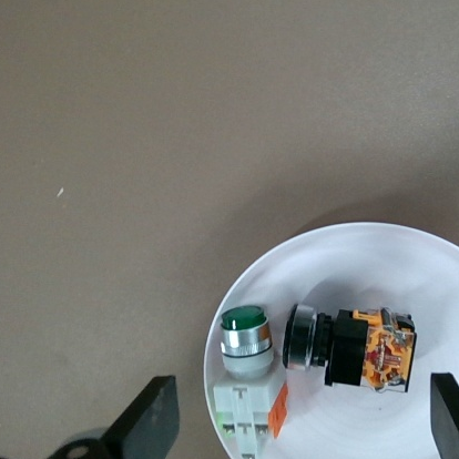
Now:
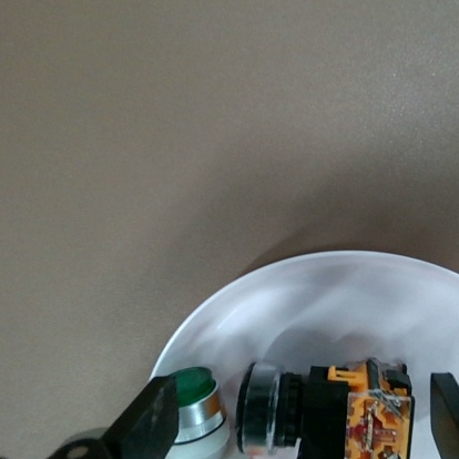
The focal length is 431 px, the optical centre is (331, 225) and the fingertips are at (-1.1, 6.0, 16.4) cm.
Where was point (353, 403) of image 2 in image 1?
[371, 334]
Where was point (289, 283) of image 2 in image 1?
[326, 246]
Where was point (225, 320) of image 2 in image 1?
[275, 272]
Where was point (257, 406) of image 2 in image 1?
[301, 332]
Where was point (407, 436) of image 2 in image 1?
[409, 361]
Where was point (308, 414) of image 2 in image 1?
[338, 340]
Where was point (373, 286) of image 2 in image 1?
[390, 252]
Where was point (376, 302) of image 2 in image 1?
[392, 264]
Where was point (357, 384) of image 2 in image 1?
[374, 323]
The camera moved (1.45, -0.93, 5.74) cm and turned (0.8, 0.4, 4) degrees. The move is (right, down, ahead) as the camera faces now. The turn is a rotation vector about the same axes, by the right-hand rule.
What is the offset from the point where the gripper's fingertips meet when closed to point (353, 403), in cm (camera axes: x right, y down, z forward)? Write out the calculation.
In image 1: (371, 334)
Lens distortion: small
Corrected for the turn = (371, 334) rotated by (-0.8, -0.4, -4) degrees = (376, 337)
Disparity in y = 337 − 403 = -66 px
Pixels from centre = 337 − 225 = 112 px
Depth = (focal length × move down − pixels from centre × move ahead) / disparity = (431 × (-0.93) − 112 × 5.74) / (-66) = (-400.83 − 642.88) / (-66) = -1043.71 / (-66) = 15.8 cm
Right of the camera = (x − centre x) × depth / focal length = (353 − 331) × 15.8 / 431 = 0.8 cm
Down from the camera = (y − centre y) × depth / focal length = (403 − 225) × 15.8 / 431 = 6.5 cm
From the fingertips = (right, down, depth) − fingertips = (0.8, 6.5, 15.8) − (-1.1, 6.0, 16.4) = (1.9, 0.5, -0.6) cm
Would the fingertips close on that exact spot? yes
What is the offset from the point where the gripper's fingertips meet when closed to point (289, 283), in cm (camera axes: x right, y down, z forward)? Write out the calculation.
In image 1: (326, 246)
Lens distortion: small
Corrected for the turn = (326, 246) rotated by (-0.8, -0.4, -4) degrees = (325, 252)
Disparity in x = 325 − 289 = 36 px
Pixels from centre = 325 − 331 = -6 px
Depth = (focal length × move right − pixels from centre × move ahead) / disparity = (431 × 1.45 − (-6) × 5.74) / 36 = (624.95 − (-34.44)) / 36 = 659.39 / 36 = 18.3 cm
Right of the camera = (x − centre x) × depth / focal length = (289 − 331) × 18.3 / 431 = -1.8 cm
Down from the camera = (y − centre y) × depth / focal length = (283 − 225) × 18.3 / 431 = 2.5 cm
From the fingertips = (right, down, depth) − fingertips = (-1.8, 2.5, 18.3) − (-1.1, 6.0, 16.4) = (-0.7, -3.5, 1.9) cm
Would the fingertips close on that exact spot? no
